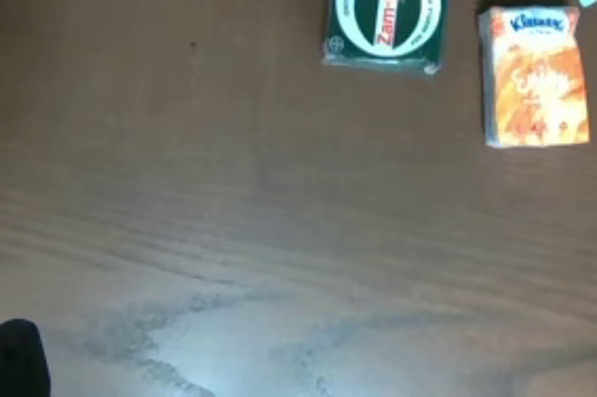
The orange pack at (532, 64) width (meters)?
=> Approximately 0.051 m.
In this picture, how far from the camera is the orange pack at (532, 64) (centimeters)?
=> Approximately 35.7 cm.
